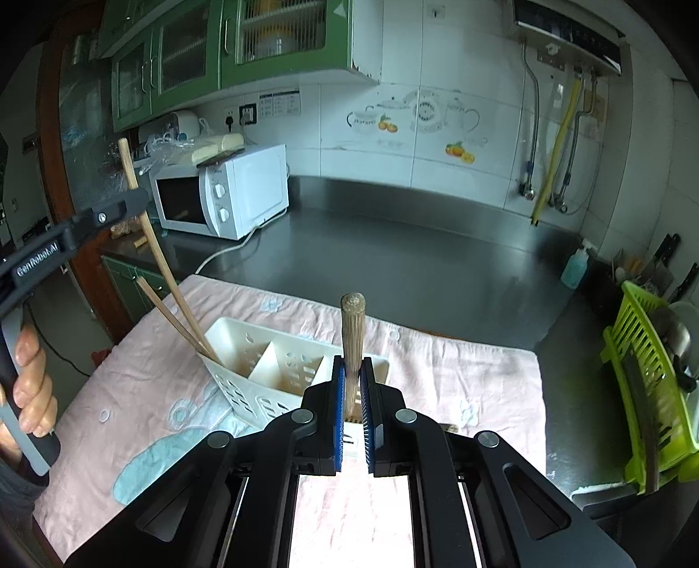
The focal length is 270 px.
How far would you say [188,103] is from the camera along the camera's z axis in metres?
0.598

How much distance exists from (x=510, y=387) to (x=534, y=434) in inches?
3.73

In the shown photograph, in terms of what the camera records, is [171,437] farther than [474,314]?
No

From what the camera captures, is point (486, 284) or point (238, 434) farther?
point (486, 284)

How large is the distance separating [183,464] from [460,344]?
46.9cm

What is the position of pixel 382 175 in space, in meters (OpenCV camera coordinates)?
(0.117, -0.418, 0.853)

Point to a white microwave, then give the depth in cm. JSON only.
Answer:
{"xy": [227, 192], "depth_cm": 64.5}

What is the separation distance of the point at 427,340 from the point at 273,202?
0.688 meters

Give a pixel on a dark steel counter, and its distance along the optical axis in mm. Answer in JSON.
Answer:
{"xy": [393, 245], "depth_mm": 763}

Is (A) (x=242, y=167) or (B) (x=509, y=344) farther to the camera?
(A) (x=242, y=167)

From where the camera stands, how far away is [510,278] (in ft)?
2.162

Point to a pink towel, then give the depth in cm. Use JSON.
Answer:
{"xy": [459, 372], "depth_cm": 40.1}

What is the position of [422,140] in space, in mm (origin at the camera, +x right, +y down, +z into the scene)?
(238, -504, 735)

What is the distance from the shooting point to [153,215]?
917mm

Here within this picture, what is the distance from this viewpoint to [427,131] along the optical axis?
0.711 metres

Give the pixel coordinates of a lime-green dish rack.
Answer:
(631, 325)

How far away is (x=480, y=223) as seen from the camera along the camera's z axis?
0.817m

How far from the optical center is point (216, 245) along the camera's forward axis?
74.8 centimetres

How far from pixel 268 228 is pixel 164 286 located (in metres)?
0.402

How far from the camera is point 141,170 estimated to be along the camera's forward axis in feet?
2.126

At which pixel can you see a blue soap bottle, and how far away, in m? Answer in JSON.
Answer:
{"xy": [575, 267], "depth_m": 0.605}

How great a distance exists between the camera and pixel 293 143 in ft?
2.842
